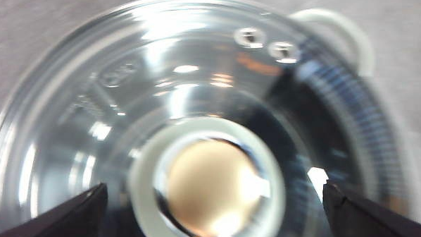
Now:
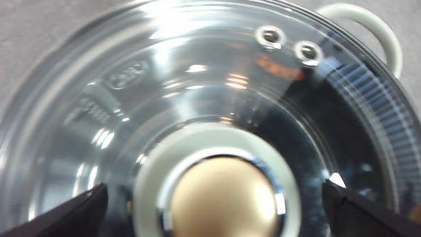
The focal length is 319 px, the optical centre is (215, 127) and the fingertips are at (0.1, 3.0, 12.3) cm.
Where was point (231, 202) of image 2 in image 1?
[220, 179]
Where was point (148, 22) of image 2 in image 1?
[137, 25]
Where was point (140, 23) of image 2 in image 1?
[130, 26]
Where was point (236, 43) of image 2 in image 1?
[219, 44]
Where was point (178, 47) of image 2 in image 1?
[166, 48]
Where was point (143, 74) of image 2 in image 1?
[135, 73]
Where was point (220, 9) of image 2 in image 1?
[203, 13]
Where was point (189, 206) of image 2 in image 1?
[185, 182]
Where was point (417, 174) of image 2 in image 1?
[389, 169]
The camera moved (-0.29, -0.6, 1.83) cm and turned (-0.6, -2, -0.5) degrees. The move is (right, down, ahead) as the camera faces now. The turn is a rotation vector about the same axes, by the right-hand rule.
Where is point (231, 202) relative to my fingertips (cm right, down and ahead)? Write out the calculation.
Same point in image 1: (220, 179)
Lens distortion: small
With the camera's turn undone = (220, 179) rotated by (0.6, 2, 0.5) degrees = (231, 176)
Parallax in y = 176 - 202 = -26 px
Pixels from centre = 176 - 127 = 49 px
Depth = (focal length * move down - pixels from centre * move ahead) / parallax = (319 * (-0.6) - 49 * 1.83) / (-26) = (-191.4 - 89.67) / (-26) = -281.07 / (-26) = 10.8 cm
Right of the camera = (x - centre x) * depth / focal length = (231 - 215) * 10.8 / 319 = 0.5 cm
Down from the camera = (y - centre y) * depth / focal length = (202 - 127) * 10.8 / 319 = 2.5 cm
Offset = (right, down, depth) - fingertips = (0.5, 2.5, 10.8) - (0.1, 3.0, 12.3) = (0.4, -0.5, -1.5) cm
Between the fingers? yes
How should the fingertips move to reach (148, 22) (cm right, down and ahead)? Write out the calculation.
Same point in image 1: (137, 25)
Lens distortion: small
With the camera's turn undone = (137, 25) rotated by (0.6, 2, 0.5) degrees = (149, 21)
Parallax in x = 149 - 148 = 1 px, too small to triangulate
Estimated depth ~ 19.0 cm
Right of the camera = (x - centre x) * depth / focal length = (148 - 215) * 19.0 / 319 = -4.0 cm
Down from the camera = (y - centre y) * depth / focal length = (22 - 127) * 19.0 / 319 = -6.3 cm
Offset = (right, down, depth) - fingertips = (-4.0, -6.3, 19.0) - (0.1, 3.0, 12.3) = (-4.1, -9.3, 6.7) cm
Between the fingers? no
